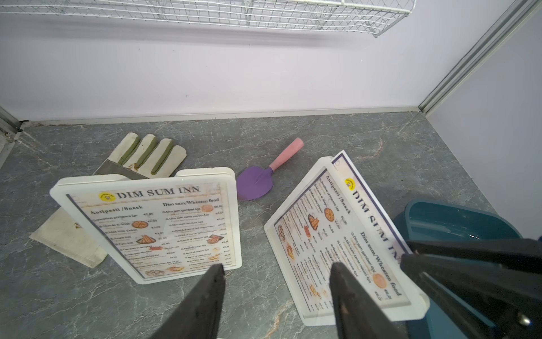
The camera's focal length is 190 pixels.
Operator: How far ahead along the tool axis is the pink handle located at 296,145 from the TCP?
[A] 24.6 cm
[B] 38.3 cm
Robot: B
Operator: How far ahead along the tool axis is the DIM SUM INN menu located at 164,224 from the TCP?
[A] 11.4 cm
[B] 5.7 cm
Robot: A
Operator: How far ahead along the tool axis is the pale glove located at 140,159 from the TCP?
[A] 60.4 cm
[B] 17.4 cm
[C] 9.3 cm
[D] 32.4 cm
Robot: D
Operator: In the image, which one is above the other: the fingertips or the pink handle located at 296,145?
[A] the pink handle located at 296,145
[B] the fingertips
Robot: A
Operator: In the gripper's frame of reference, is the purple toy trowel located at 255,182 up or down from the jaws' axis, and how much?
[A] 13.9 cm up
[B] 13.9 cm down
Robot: B
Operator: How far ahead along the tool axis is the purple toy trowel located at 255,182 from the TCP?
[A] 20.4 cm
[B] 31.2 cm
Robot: B
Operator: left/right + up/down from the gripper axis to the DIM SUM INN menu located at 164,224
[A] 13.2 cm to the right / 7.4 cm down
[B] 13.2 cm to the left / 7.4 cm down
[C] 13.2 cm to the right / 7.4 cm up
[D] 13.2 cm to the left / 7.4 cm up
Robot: B
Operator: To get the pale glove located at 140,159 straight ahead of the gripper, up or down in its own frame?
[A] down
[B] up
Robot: A
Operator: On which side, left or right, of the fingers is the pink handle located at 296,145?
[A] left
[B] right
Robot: B
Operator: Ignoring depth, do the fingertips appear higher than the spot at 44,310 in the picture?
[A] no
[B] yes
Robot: B
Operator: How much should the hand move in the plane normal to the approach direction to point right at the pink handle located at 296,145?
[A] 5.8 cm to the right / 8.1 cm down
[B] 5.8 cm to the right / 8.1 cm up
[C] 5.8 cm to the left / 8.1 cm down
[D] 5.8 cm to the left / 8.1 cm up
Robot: A
